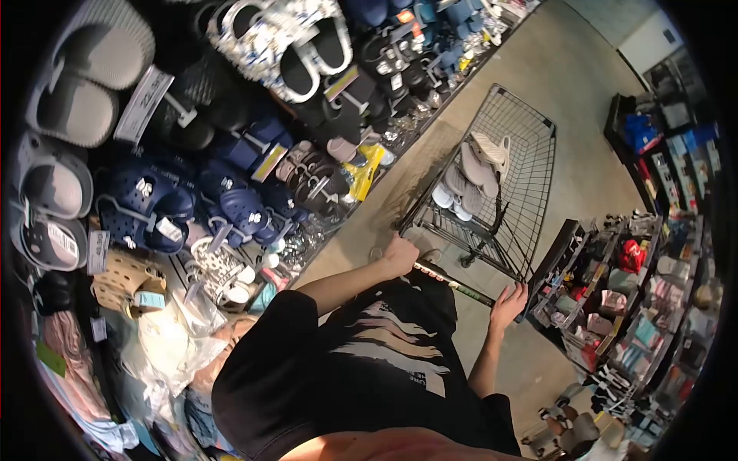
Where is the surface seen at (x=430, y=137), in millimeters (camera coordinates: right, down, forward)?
(412, -606, 1541)

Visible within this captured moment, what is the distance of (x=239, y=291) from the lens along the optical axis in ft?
2.49

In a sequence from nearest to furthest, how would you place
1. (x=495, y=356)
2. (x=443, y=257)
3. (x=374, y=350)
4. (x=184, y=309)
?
(x=374, y=350) < (x=495, y=356) < (x=184, y=309) < (x=443, y=257)

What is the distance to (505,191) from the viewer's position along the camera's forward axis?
109.7 centimetres

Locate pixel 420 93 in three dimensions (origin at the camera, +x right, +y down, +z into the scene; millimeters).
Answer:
(237, -633, 1000)

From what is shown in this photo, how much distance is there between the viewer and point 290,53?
338mm

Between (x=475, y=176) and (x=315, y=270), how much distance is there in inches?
48.25

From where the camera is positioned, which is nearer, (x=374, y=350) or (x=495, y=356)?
(x=374, y=350)

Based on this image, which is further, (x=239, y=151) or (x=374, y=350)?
(x=239, y=151)

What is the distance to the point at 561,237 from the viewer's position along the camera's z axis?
147.8 centimetres

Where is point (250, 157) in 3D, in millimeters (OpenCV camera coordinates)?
(-394, -219, 680)

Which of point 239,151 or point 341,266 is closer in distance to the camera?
point 239,151

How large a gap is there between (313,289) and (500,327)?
503 mm

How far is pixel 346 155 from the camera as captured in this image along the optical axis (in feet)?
3.27

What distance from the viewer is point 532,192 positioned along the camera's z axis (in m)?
0.84

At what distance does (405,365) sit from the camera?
11.08 inches

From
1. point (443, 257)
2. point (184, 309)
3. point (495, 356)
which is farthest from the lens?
point (443, 257)

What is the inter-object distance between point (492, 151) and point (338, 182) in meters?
0.71

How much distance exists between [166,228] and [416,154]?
1447mm

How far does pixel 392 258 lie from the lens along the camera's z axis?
583 mm

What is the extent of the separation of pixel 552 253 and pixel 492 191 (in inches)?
38.69

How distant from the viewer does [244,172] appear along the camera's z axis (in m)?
0.71

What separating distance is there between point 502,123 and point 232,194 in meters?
1.24
